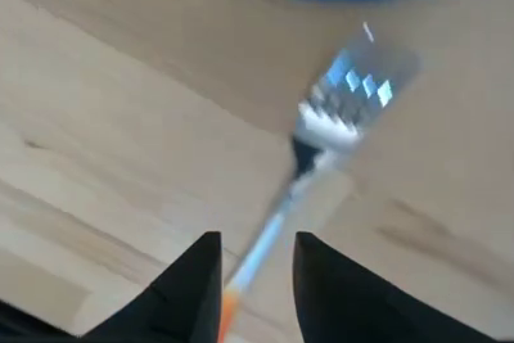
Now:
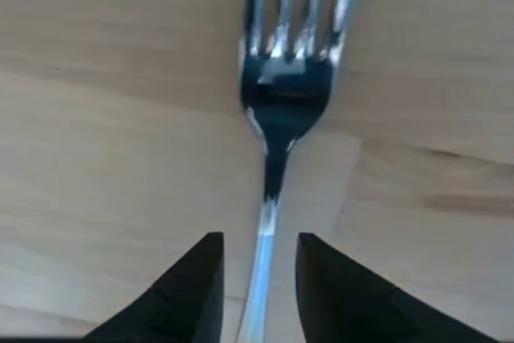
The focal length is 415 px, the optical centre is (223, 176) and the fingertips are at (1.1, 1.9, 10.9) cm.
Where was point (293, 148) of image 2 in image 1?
[312, 173]
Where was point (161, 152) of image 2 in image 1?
[224, 148]
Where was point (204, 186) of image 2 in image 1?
[242, 178]
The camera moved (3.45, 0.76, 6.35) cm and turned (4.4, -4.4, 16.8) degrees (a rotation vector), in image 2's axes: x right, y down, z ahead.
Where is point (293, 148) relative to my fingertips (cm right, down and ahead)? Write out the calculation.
Match in image 1: (312, 173)
Lens distortion: small
With the camera's turn undone = (312, 173) rotated by (-4.4, 4.4, -16.8) degrees = (345, 174)
Disparity in x = 345 - 293 = 52 px
Pixels from centre = 345 - 223 = 122 px
Depth = (focal length * move right - pixels from centre * move ahead) / disparity = (415 * 3.45 - 122 * 6.35) / 52 = (1431.75 - 774.7) / 52 = 657.05 / 52 = 12.6 cm
Right of the camera = (x - centre x) * depth / focal length = (293 - 223) * 12.6 / 415 = 2.1 cm
Down from the camera = (y - centre y) * depth / focal length = (148 - 176) * 12.6 / 415 = -0.9 cm
From the fingertips = (right, down, depth) - fingertips = (2.1, -0.9, 12.6) - (1.1, 1.9, 10.9) = (1.0, -2.8, 1.7) cm
If I closed now, would that point be between the fingertips? no
